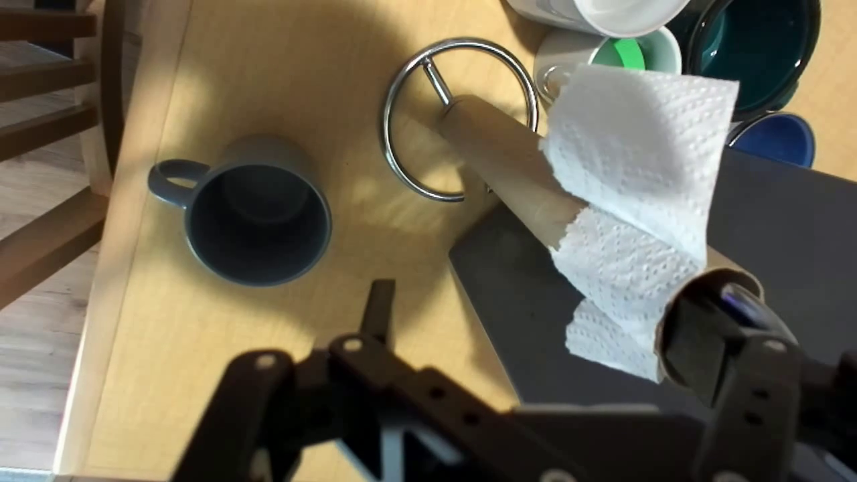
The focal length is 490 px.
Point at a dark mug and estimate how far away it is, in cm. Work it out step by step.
Pixel: (748, 39)
Edges: (683, 60), (809, 60)
Size in pixels = 809 - 683 = 126 px
True size ≈ 9.4 cm
Depth = focal length * true size / size in pixels = 490 * 9.4 / 126 = 36.6 cm
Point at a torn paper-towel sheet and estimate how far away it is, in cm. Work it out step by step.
Pixel: (638, 121)
Edges: (595, 361), (647, 72)
Size in pixels = sqrt((647 - 595)^2 + (361 - 72)^2) = 294 px
True size ≈ 10.0 cm
Depth = focal length * true size / size in pixels = 490 * 10.0 / 294 = 16.7 cm
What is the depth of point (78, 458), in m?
0.468
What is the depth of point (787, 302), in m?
0.224
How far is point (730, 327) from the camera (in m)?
0.127
